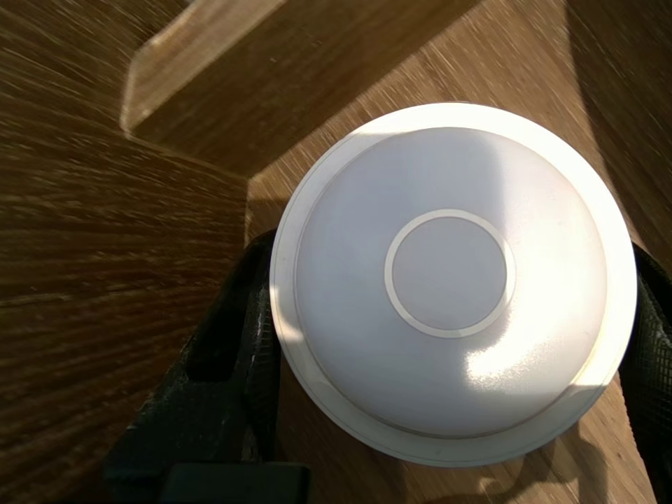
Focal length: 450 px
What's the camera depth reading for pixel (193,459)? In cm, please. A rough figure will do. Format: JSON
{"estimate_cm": 6}
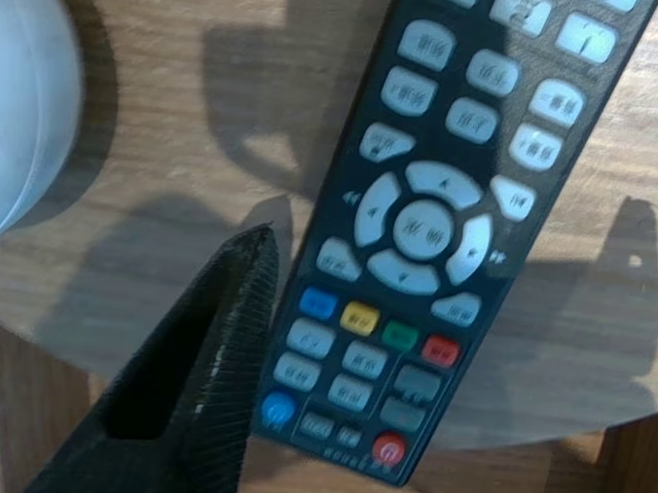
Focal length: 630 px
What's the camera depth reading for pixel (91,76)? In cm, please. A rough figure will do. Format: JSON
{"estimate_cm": 15}
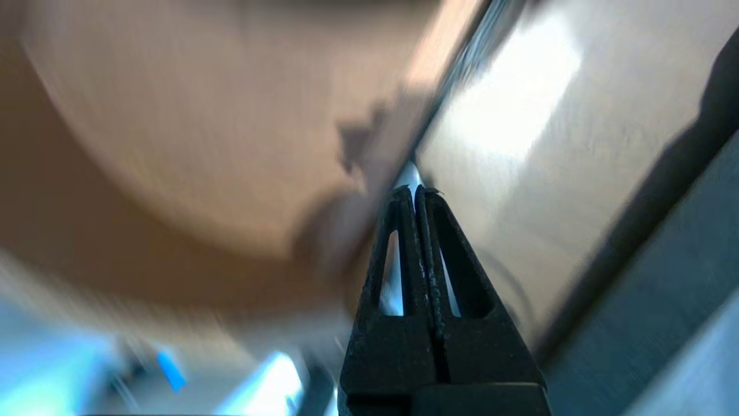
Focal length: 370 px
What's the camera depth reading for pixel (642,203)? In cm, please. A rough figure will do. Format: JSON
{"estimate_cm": 62}
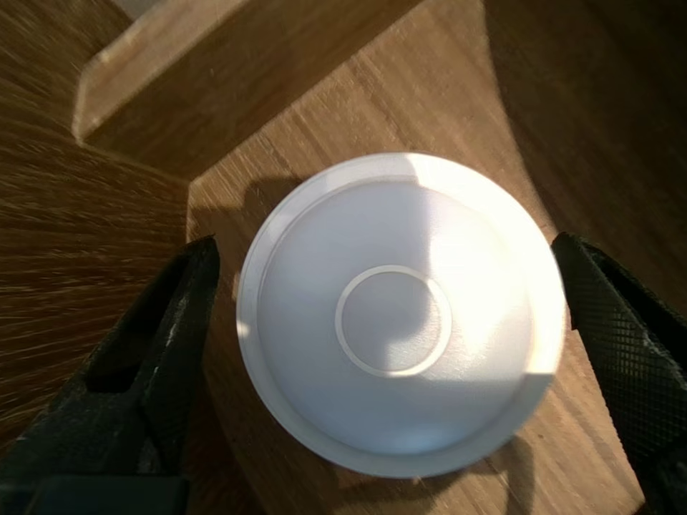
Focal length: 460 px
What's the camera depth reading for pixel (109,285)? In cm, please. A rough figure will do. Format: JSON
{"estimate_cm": 12}
